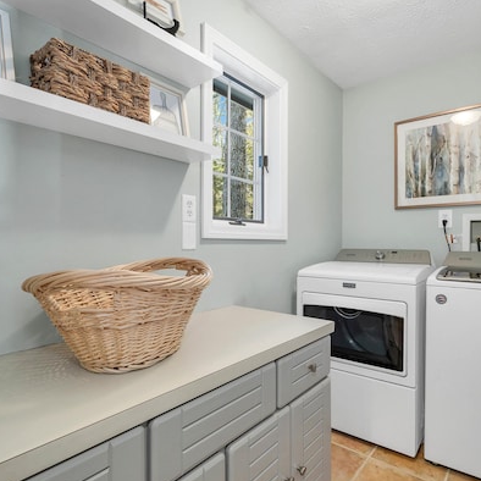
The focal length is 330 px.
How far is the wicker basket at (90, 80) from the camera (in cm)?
98.3
